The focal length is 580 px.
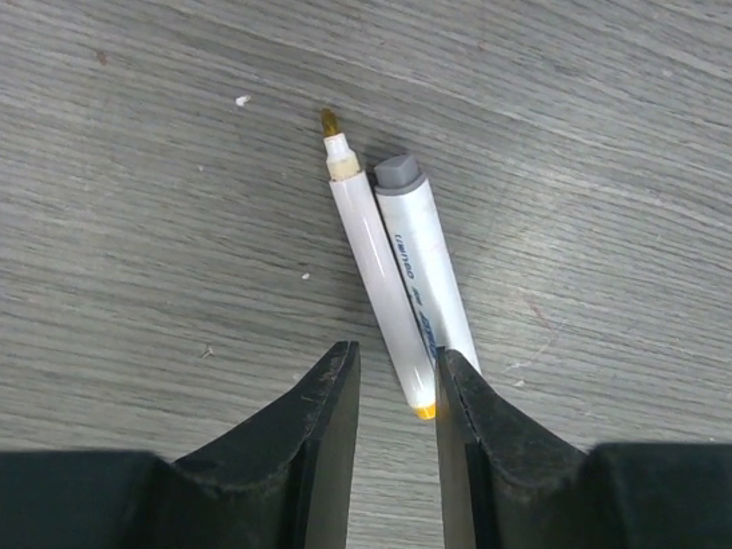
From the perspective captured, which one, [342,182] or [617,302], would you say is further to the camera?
[617,302]

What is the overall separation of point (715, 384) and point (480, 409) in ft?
0.414

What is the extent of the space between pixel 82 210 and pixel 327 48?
69 mm

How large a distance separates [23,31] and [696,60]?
0.155 m

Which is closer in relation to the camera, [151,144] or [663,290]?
[151,144]

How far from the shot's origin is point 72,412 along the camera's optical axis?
15.9cm

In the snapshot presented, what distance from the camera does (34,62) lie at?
0.128 metres

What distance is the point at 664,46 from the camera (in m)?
0.139

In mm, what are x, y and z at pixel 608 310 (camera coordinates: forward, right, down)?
(164, 71, 11)

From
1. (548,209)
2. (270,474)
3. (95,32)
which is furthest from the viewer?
(548,209)

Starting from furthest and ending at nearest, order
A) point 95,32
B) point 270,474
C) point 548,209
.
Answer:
point 548,209 → point 95,32 → point 270,474

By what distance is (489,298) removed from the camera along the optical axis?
159 mm

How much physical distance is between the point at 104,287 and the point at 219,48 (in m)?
0.065

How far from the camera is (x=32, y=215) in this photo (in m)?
0.140

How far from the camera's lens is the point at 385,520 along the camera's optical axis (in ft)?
0.605

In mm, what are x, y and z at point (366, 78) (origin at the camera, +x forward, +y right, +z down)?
(136, 0, -45)

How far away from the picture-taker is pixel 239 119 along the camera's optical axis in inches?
5.37

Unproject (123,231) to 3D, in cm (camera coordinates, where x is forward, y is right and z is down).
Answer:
(14.3, -5.8, -1.0)

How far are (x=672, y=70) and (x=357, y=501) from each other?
0.152 m

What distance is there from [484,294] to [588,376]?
0.045m

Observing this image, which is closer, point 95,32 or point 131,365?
point 95,32

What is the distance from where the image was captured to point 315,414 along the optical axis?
0.096 meters

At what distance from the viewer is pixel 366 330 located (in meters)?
0.159
